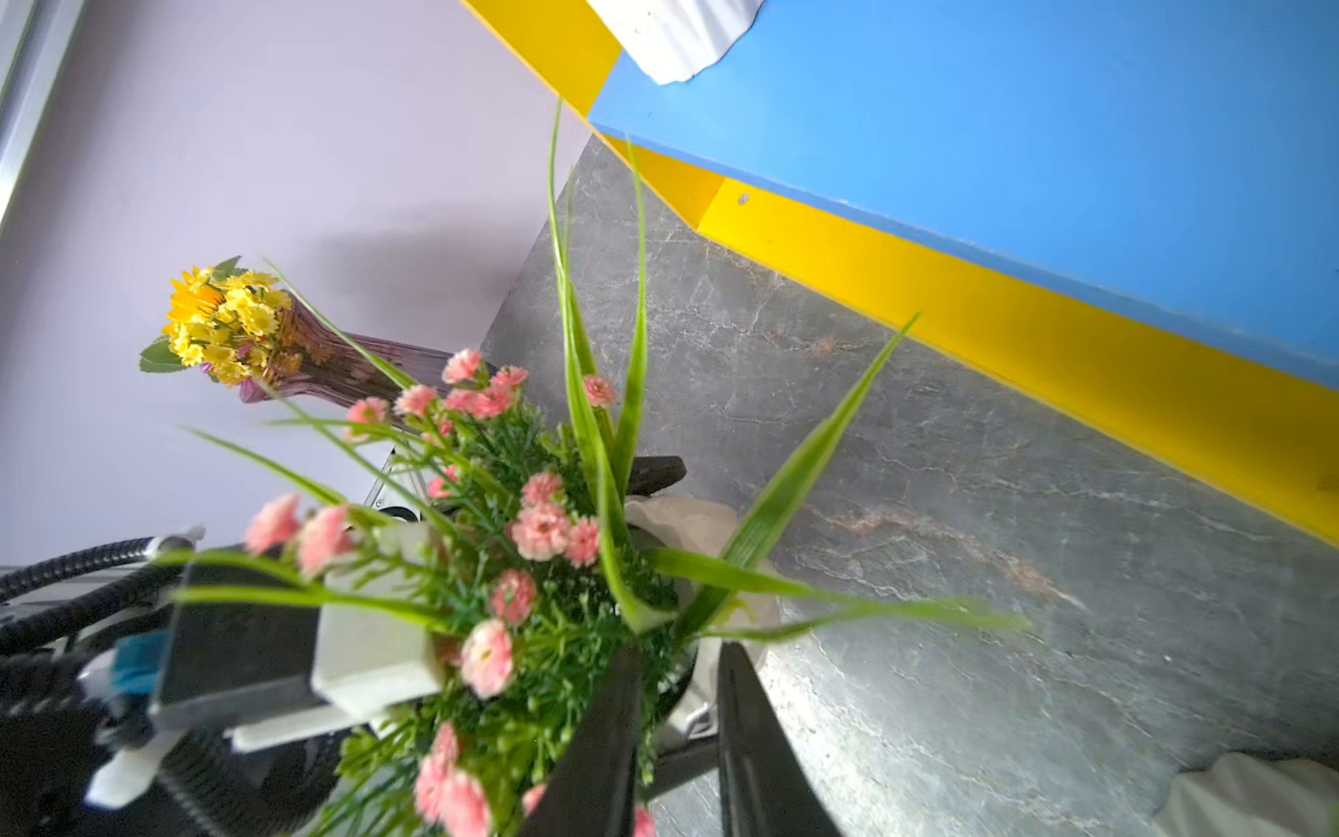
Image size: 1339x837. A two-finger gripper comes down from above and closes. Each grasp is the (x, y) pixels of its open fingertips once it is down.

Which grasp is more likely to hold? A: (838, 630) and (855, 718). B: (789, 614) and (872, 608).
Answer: B

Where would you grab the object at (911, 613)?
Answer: [[833, 578], [851, 660]]

